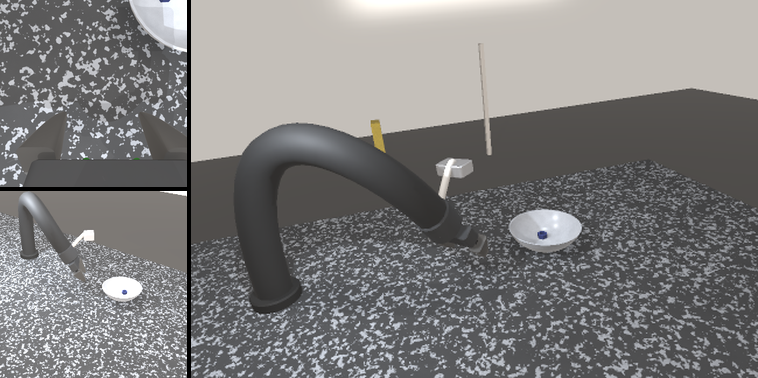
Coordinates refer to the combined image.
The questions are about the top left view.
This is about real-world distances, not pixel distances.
What's the straight distance from the point at (11, 15) over to the point at (118, 47)?
14.1 centimetres
What's the straight distance from the point at (104, 89) over to the point at (155, 6)?
13.0 centimetres
What's the straight distance from the point at (17, 36) over to the point at (25, 98)?
7.9 centimetres
